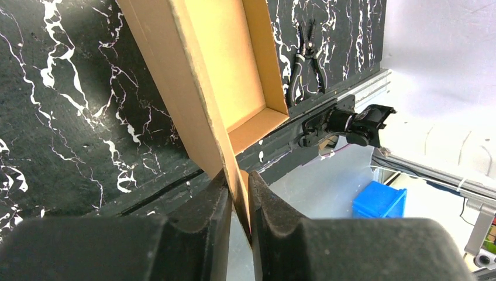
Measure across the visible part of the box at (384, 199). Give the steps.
True size ~ 16.4 cm
Edge pixels: (355, 199), (405, 199)
Size in pixels = 405 - 355 = 50 px
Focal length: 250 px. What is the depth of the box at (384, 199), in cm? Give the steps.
Depth = focal length * true size / size in pixels = 250 * 16.4 / 50 = 82.0 cm
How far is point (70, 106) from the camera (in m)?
0.305
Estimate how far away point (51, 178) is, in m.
0.315
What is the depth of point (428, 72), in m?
0.669
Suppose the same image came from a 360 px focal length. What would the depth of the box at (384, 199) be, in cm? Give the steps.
Depth = focal length * true size / size in pixels = 360 * 16.4 / 50 = 118.1 cm
